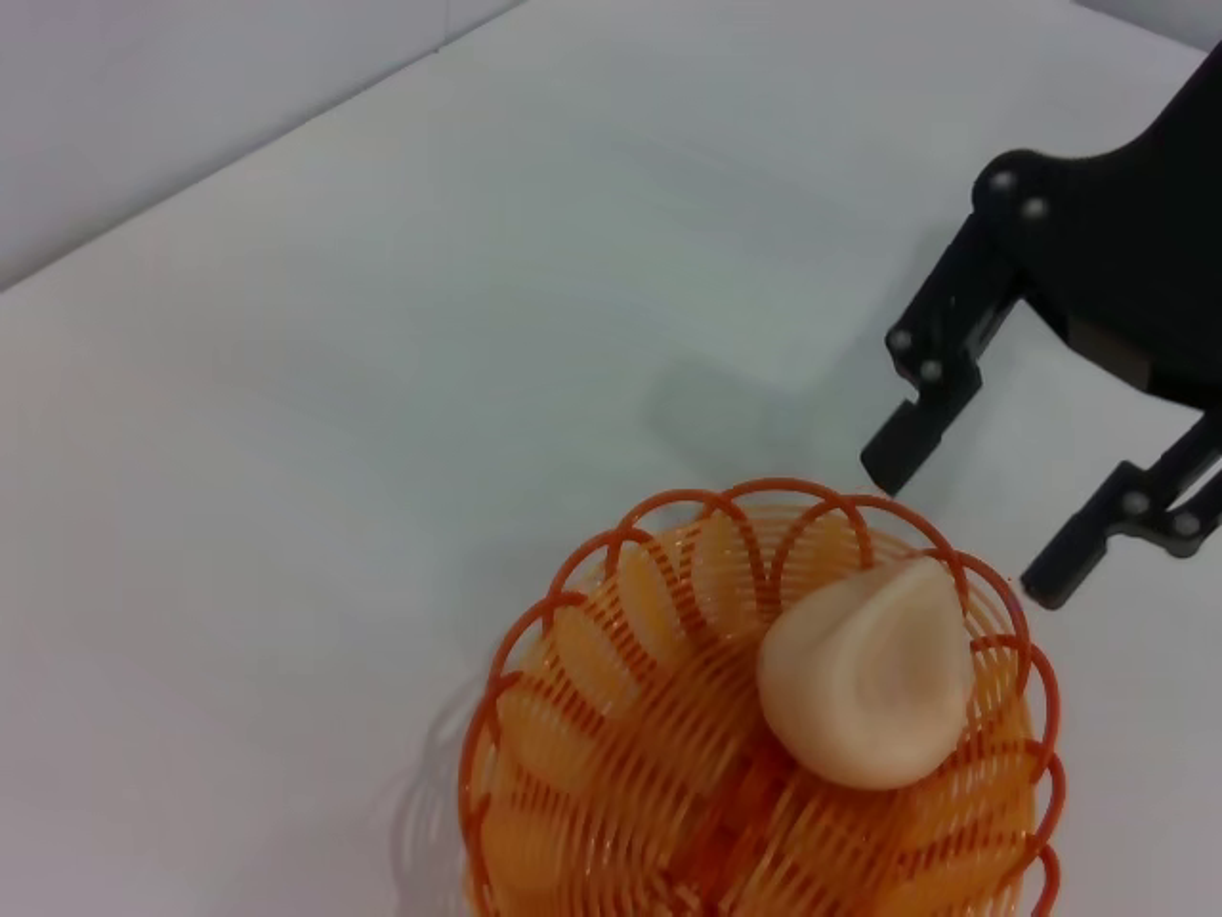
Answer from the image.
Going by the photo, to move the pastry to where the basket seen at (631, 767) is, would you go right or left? left
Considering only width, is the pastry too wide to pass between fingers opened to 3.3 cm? yes
